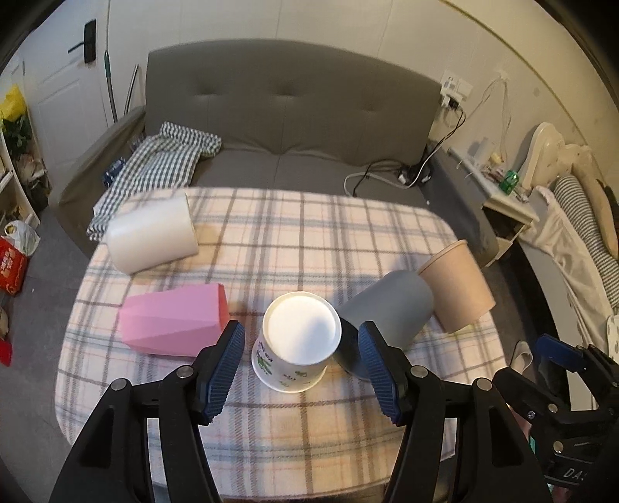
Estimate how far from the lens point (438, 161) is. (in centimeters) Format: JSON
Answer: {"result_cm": 74.8}
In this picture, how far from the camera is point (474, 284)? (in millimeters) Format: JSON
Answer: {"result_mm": 214}
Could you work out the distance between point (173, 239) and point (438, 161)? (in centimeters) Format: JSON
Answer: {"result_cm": 92.9}
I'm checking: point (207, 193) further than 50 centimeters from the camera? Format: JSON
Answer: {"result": false}
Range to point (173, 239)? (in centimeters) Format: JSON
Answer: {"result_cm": 22.1}
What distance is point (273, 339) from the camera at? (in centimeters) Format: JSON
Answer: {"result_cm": 14.5}
